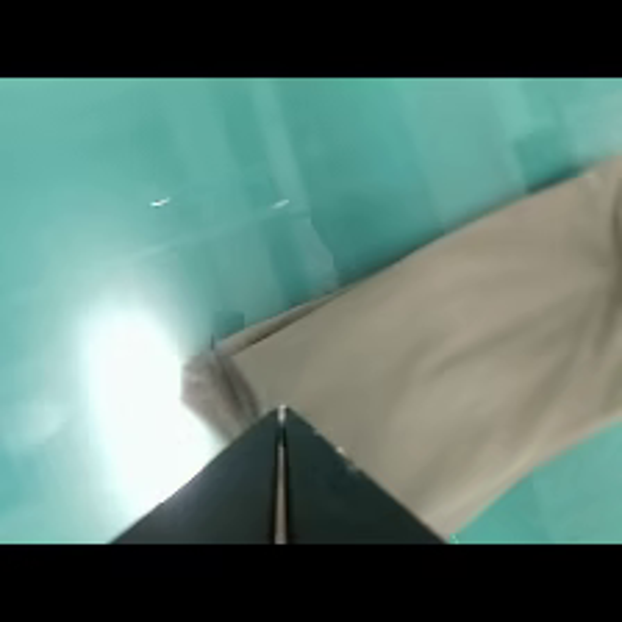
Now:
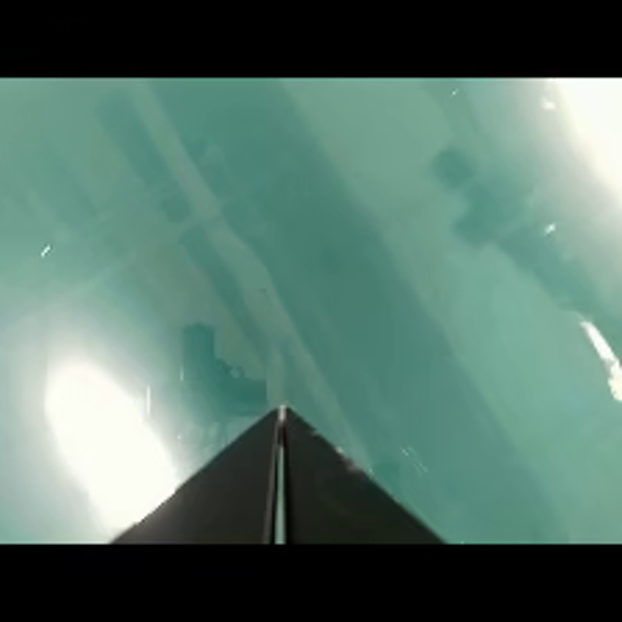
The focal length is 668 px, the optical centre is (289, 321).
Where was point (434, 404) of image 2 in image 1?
[611, 440]
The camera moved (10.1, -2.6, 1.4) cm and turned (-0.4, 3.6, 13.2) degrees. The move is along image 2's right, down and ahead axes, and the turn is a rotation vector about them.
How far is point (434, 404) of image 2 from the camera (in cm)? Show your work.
Match in image 1: (611, 440)
Lens distortion: small
Corrected for the turn = (611, 440) rotated by (0.4, -3.6, -13.2) degrees = (578, 362)
Parallax in x = 578 - 434 = 144 px
Pixels from centre = 578 - 289 = 289 px
Depth = (focal length * move right - pixels from centre * move ahead) / parallax = (668 * 10.1 - 289 * 1.4) / 144 = (6746.8 - 404.6) / 144 = 6342.2 / 144 = 44.0 cm
